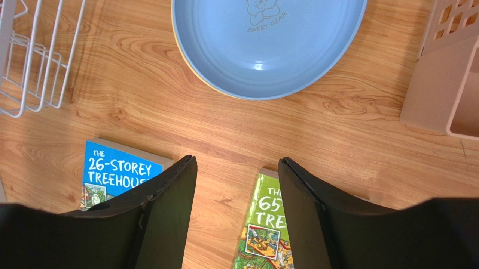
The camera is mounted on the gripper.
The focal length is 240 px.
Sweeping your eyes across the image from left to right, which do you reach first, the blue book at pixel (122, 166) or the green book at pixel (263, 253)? the blue book
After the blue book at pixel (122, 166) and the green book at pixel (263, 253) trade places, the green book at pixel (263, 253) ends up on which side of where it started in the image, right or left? left
